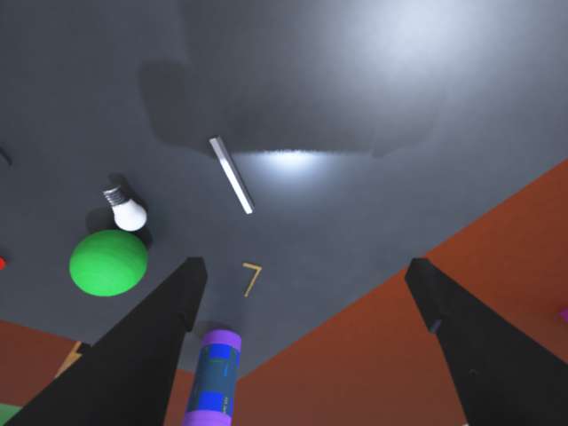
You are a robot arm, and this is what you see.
Q: How far away does pixel (73,189) sit from the point where this was shot?
A: Approximately 7.1 inches.
Q: What is the depth separation between the ball located at (108,263) and the hex key located at (254,277), the farther of the two?
A: Depth difference is 2.5 inches.
Q: Report the depth difference of the bottle located at (214,381) with respect to the bulb located at (124,208).
A: The gap is 3.0 inches.
Q: What's the depth of pixel (499,250) in this frame?
A: I'd say 60.2 inches.
Q: what is distance of pixel (64,171) to the camera
A: 6.8 inches or so.
Q: camera to pixel (454,194) distance pls
A: Maybe 7.3 inches.
Q: I want to know how far the hex key located at (254,277) is from the bulb located at (124,208).
A: Around 4.6 inches.
